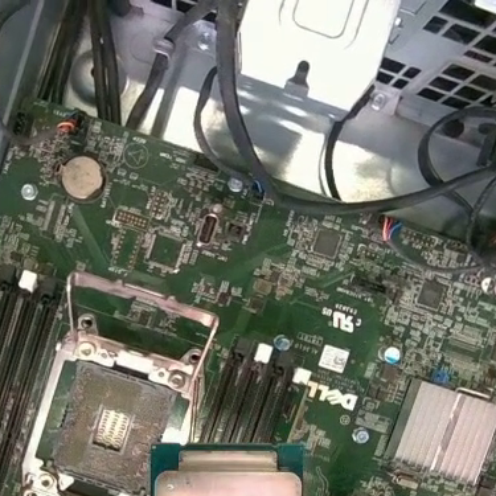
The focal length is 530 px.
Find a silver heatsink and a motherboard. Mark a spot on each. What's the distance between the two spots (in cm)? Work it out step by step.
Silver heatsink: pixel (445, 430), depth ~ 25.6 cm
Motherboard: pixel (262, 323), depth ~ 26.3 cm
Offset in the image plane ~ 10.4 cm
Depth offset = 26.3 - 25.6 = 0.7 cm
Distance = sqrt(offset in the image plane**2 + depth offset**2) = sqrt(10.4**2 + 0.7**2) = 10.4 cm
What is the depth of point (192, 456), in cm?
15.0
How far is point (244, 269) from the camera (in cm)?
26.1
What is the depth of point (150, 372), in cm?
25.9
